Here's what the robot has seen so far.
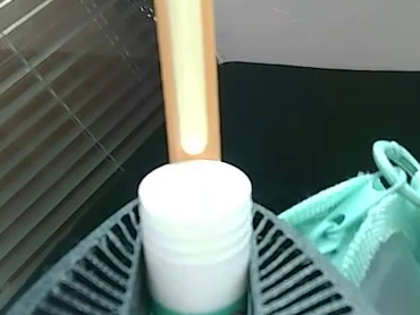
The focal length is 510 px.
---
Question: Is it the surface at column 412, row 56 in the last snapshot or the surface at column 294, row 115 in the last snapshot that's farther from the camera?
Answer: surface at column 294, row 115 in the last snapshot

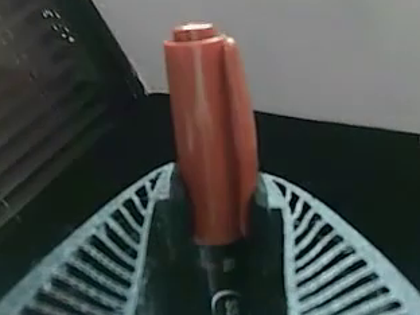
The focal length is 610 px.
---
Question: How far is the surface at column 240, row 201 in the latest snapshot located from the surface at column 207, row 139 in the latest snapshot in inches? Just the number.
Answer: 0.6

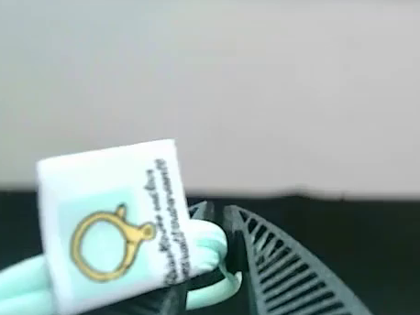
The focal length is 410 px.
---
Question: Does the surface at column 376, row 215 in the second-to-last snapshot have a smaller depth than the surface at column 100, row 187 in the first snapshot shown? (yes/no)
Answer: Yes.

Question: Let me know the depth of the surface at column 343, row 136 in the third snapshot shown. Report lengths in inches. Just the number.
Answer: 16.3

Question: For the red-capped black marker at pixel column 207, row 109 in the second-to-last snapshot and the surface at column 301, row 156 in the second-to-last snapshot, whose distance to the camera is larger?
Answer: surface at column 301, row 156 in the second-to-last snapshot

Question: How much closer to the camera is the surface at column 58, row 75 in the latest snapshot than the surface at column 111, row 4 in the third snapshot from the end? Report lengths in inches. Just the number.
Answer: 8.3

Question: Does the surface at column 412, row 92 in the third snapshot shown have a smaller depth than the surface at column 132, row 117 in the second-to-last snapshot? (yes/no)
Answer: Yes.

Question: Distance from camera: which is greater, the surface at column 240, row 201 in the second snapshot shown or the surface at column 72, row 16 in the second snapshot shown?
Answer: surface at column 72, row 16 in the second snapshot shown

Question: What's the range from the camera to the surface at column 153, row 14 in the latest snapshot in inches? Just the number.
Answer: 13.9

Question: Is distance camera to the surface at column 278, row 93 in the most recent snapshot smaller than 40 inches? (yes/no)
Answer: Yes.

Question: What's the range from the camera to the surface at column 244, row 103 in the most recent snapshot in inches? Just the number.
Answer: 15.9

